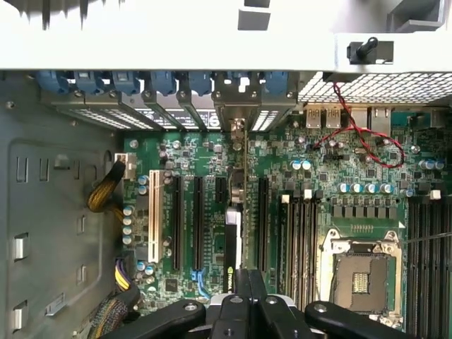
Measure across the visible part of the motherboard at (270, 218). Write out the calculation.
Actual size ≈ 30.1 cm
Edge pixels: (125, 216), (441, 221)
Size in pixels = sqrt((441 - 125)^2 + (221 - 216)^2) = 316 px
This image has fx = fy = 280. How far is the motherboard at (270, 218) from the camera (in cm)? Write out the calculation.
Depth = focal length * actual size / size in pixels = 280 * 30.1 / 316 = 26.7 cm
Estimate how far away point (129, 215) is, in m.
0.26
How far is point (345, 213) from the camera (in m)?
0.26
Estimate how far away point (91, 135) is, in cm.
22.5
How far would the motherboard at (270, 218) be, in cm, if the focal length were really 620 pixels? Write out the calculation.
Depth = focal length * actual size / size in pixels = 620 * 30.1 / 316 = 59.1 cm
